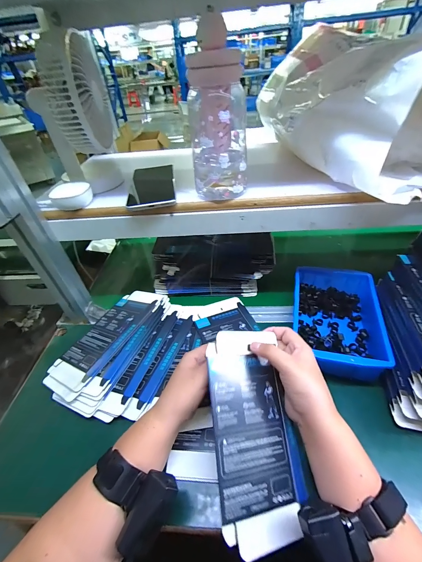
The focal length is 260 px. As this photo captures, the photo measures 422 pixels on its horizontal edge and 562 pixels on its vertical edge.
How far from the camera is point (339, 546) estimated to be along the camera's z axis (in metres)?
0.210

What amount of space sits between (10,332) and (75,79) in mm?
1010

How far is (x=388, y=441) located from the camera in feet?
1.097

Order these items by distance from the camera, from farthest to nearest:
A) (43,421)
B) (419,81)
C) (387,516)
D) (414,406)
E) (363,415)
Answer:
(43,421) > (363,415) > (414,406) > (419,81) > (387,516)

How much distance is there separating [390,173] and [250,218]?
225mm

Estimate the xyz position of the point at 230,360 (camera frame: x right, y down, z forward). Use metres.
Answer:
(0.025, 0.101, 0.323)

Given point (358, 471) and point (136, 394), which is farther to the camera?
point (136, 394)

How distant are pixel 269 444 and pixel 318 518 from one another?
82mm

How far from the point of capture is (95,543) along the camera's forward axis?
248 millimetres

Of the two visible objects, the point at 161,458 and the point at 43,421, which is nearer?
the point at 161,458

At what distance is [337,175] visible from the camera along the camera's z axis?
1.204 ft

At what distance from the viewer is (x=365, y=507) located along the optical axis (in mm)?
234

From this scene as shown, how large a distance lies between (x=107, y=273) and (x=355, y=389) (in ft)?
2.315

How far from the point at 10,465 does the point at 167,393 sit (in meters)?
0.372

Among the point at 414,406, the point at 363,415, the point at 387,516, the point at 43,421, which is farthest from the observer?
the point at 43,421

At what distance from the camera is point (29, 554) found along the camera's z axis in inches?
9.30

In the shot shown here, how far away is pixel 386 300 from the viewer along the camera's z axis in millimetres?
411

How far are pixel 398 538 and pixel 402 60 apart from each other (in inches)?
18.07

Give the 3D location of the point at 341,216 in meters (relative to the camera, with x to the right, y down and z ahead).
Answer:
(0.192, -0.095, 0.380)

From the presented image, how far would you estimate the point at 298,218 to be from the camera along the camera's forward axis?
15.16 inches

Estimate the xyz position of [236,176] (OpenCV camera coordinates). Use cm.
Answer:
(3.6, -14.6, 36.2)

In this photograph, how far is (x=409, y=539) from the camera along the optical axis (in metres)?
0.224

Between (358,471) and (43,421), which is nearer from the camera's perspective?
(358,471)
